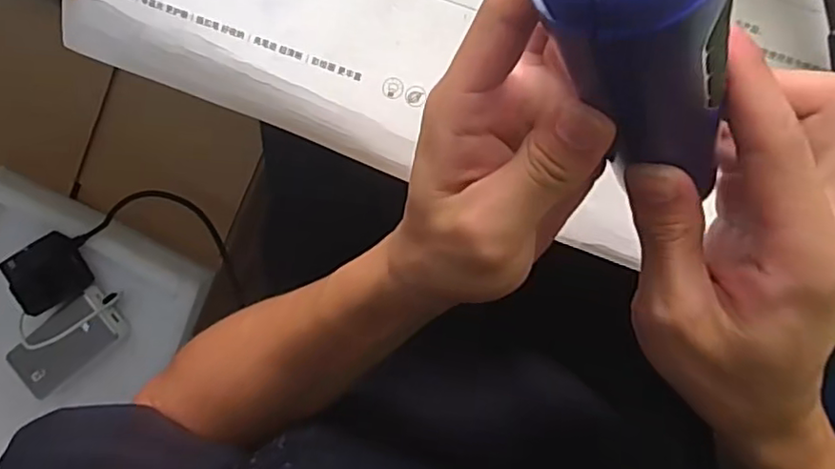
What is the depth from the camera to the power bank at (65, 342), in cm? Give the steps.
Edges: (15, 375), (118, 294)
True size across the line of sight ≈ 14.6 cm
Size in pixels = √((118 − 15)² + (375 − 294)²) = 131 px
Focal length ≈ 600 px
Depth = focal length × true size / size in pixels = 600 × 14.6 / 131 = 66.9 cm
